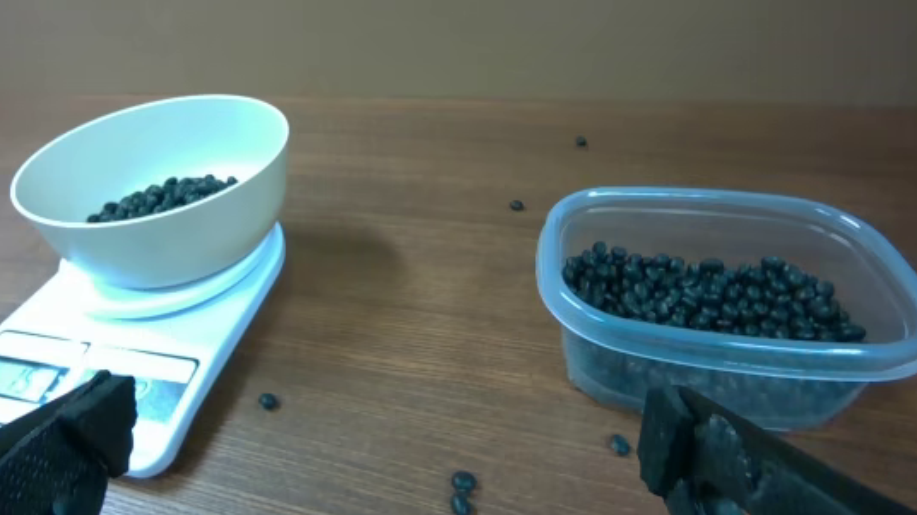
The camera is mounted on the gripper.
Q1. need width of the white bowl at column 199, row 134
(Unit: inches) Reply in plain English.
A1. From the image, the width of the white bowl at column 199, row 134 is estimated at 5.3in.

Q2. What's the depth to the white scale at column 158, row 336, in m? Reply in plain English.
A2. Looking through the camera, the white scale at column 158, row 336 is about 0.323m away.

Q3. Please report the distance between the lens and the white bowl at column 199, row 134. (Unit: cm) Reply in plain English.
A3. The range from the camera to the white bowl at column 199, row 134 is 41.9cm.

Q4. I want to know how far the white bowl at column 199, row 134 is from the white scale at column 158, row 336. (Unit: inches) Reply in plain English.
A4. The distance of the white bowl at column 199, row 134 from the white scale at column 158, row 336 is about 6.4in.

